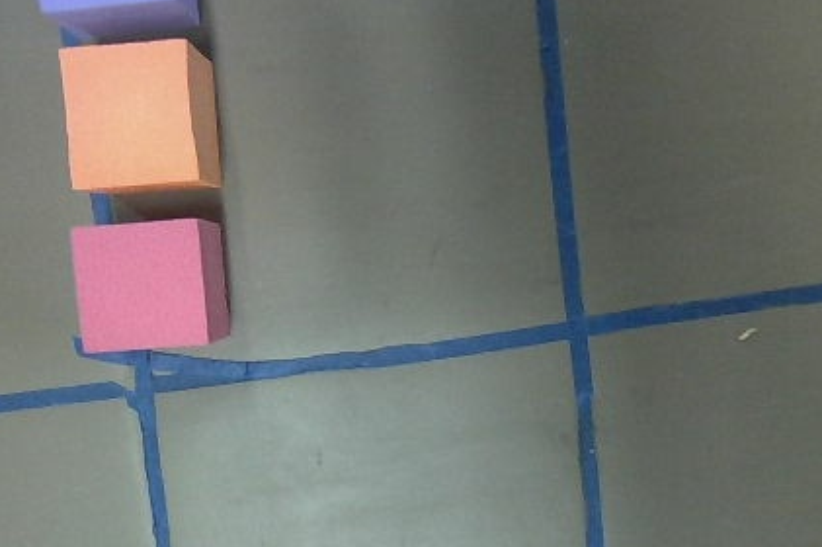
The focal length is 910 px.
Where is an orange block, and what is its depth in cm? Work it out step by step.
Location: (143, 127)
Opposite edges: (67, 122), (215, 111)
Apparent span = sqrt((215 - 67)^2 + (122 - 111)^2) = 148 px
Real span ≈ 7.0 cm
Distance = focal length * real span / apparent span = 910 * 7.0 / 148 = 43.0 cm
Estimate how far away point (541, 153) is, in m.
0.470
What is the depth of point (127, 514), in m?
0.509
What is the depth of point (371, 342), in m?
0.489
